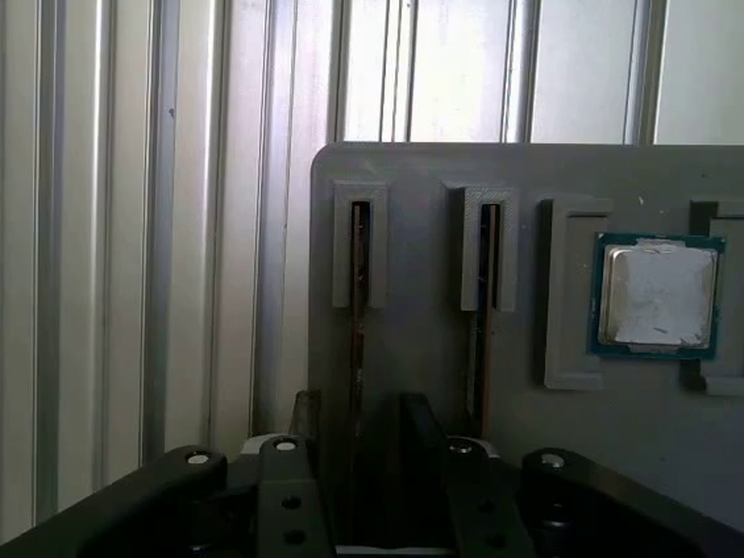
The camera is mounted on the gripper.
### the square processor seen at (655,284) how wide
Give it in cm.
3.5 centimetres

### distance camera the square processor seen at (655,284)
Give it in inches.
6.0 inches

